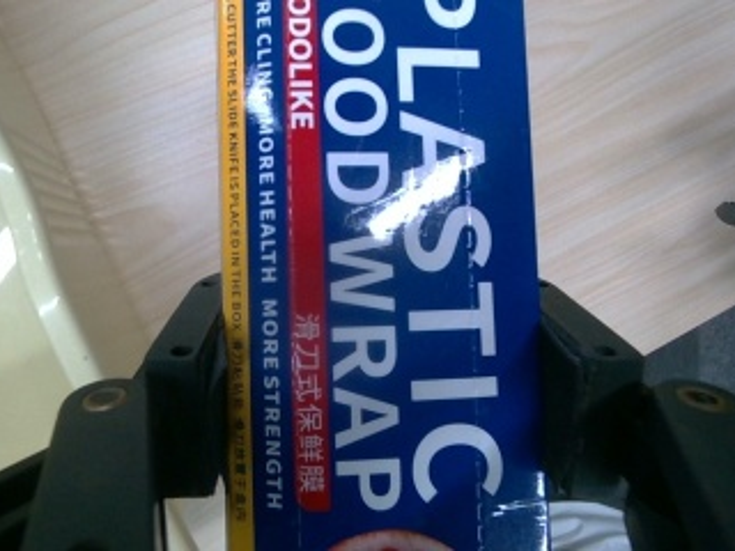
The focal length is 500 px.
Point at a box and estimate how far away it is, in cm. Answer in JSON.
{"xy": [377, 219], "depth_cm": 8.3}
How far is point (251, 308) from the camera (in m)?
0.082
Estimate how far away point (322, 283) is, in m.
0.082
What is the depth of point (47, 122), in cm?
29.1
